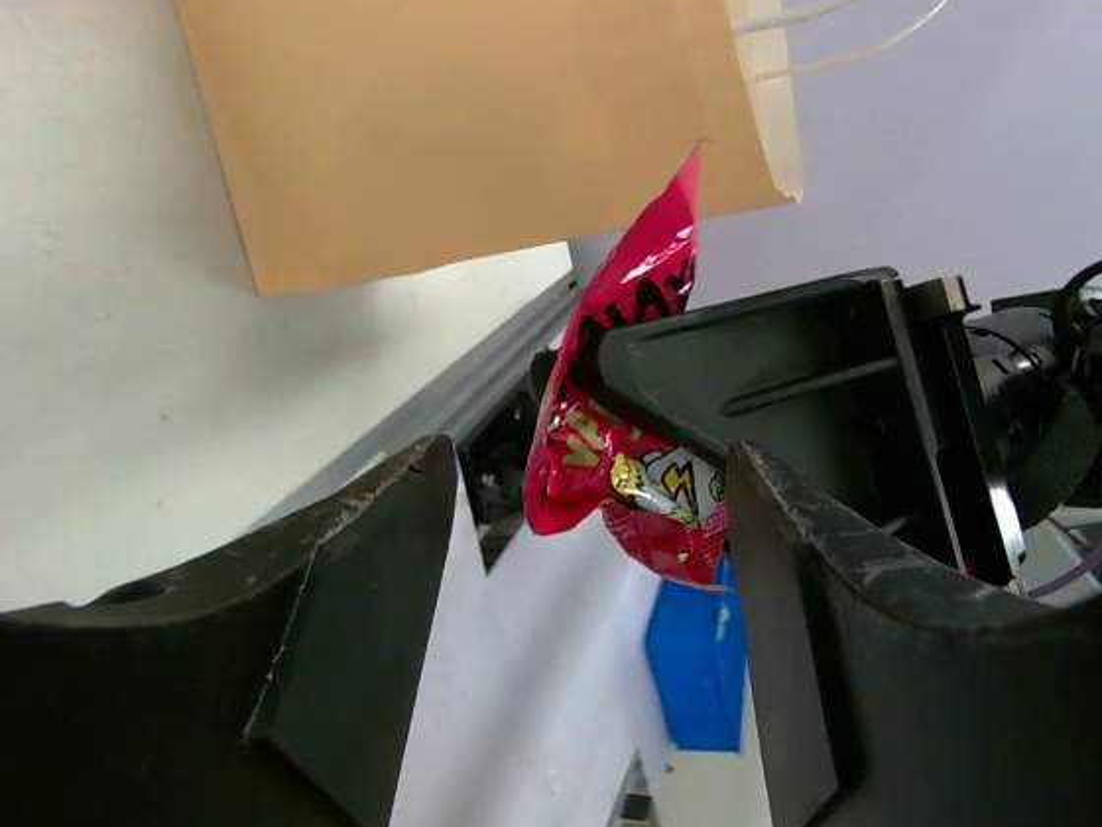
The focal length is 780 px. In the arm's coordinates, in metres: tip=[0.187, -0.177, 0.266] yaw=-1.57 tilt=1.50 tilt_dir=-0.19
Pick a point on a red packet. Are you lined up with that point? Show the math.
Red packet: pixel (593, 459)
Going straight down, the gripper lands: left of the picture
Gap right in the picture ≈ 0.024 m
Gap up in the picture ≈ 0.009 m
Picture right, in the arm's axes = (cos(yaw), sin(yaw)) = (cos(-1.57), sin(-1.57)) = (0.001, -1.000)
Picture up, in the arm's axes = (-sin(yaw), cos(yaw)) = (1.000, 0.001)
Move = gap right · picture right + gap up · picture up = 0.024 · (0.001, -1.000) + 0.009 · (1.000, 0.001) = (0.009, -0.024) m
New position = tip + move = (0.187, -0.177) + (0.009, -0.024) = (0.196, -0.201) m
Distance to move = √(0.009² + (-0.024)²) = 0.026 m
Lined up (within 0.02 m)? 0.026 ≥ 0.02, so no
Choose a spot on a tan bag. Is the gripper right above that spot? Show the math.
Tan bag: pixel (447, 73)
Going straight down, the gripper lands: left of the picture
Gap right in the picture ≈ 0.057 m
Gap up in the picture ≈ 0.200 m
Picture right, in the arm's axes = (cos(yaw), sin(yaw)) = (cos(-1.57), sin(-1.57)) = (0.001, -1.000)
Picture up, in the arm's axes = (-sin(yaw), cos(yaw)) = (1.000, 0.001)
Move = gap right · picture right + gap up · picture up = 0.057 · (0.001, -1.000) + 0.200 · (1.000, 0.001) = (0.200, -0.057) m
New position = tip + move = (0.187, -0.177) + (0.200, -0.057) = (0.387, -0.234) m
Distance to move = √(0.200² + (-0.057)²) = 0.208 m
Lined up (within 0.02 m)? 0.208 ≥ 0.02, so no
